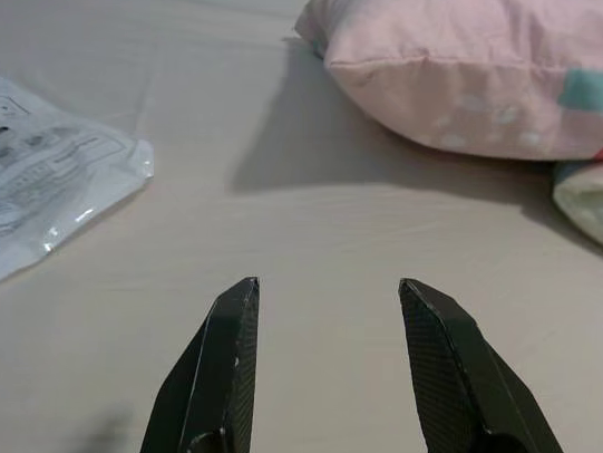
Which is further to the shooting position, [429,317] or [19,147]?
[19,147]

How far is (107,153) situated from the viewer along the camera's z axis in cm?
34.2

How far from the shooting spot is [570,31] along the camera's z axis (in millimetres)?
294

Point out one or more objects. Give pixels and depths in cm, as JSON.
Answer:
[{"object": "sheet", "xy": [305, 261], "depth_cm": 28.5}]

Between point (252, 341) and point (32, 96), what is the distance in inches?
17.50

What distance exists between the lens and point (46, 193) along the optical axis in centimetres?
30.0

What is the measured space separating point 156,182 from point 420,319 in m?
0.277

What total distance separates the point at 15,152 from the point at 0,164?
17 mm

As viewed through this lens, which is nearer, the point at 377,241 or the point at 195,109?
the point at 377,241

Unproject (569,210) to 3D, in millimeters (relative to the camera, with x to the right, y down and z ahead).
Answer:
(191, -11, 329)

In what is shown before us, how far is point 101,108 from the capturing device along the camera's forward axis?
42.6 cm

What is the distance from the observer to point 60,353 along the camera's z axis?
21.6 centimetres

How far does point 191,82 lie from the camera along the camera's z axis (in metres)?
0.500

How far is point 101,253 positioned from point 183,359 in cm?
21.6

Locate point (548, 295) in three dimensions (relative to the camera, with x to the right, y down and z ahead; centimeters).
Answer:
(15.4, 4.3, 28.7)

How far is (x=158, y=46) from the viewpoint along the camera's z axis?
59.6 cm

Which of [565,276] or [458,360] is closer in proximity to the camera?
[458,360]

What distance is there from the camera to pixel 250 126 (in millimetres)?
419
